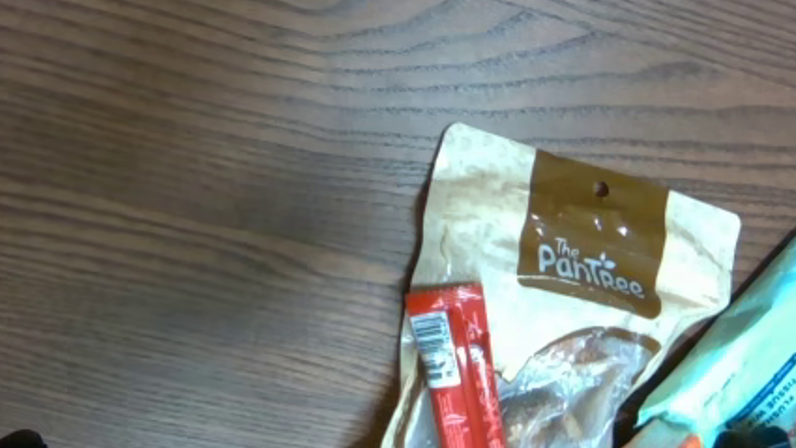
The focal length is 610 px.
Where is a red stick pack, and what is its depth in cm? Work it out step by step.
Pixel: (448, 313)
Edge pixels: (438, 429), (501, 419)
Apparent span = √((501 − 438)² + (429 − 419)²) = 64 px
Actual span ≈ 2.8 cm
Depth = focal length × actual span / apparent span = 610 × 2.8 / 64 = 26.7 cm
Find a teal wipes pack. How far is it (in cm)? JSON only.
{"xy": [789, 349], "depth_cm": 29.2}
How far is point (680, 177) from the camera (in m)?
0.287
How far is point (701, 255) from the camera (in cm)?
28.5
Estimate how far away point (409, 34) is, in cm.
25.8
